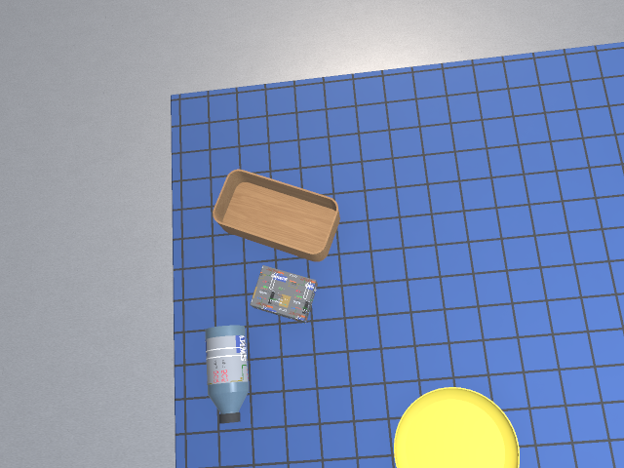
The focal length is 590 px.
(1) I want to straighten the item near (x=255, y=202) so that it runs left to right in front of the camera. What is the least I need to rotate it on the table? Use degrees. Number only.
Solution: 20
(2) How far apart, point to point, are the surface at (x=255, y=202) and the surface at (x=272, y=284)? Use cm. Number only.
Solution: 14.9
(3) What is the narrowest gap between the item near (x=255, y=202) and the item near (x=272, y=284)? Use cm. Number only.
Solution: 3.2
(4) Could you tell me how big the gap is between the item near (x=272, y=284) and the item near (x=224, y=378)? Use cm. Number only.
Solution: 3.2
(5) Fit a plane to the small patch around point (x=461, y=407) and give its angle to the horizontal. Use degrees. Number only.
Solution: 0
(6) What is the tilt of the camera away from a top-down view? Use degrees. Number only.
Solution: 16
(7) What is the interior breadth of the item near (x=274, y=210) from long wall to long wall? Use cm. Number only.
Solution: 8.7
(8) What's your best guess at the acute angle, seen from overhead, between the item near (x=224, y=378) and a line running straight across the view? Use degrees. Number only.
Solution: 85
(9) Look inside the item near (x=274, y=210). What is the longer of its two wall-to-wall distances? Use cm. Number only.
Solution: 17.8
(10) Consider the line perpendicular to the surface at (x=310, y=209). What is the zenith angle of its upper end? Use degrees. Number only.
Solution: 1
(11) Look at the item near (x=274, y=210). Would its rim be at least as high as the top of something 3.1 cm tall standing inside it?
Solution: yes
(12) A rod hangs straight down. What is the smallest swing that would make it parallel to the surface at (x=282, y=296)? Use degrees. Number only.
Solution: 90
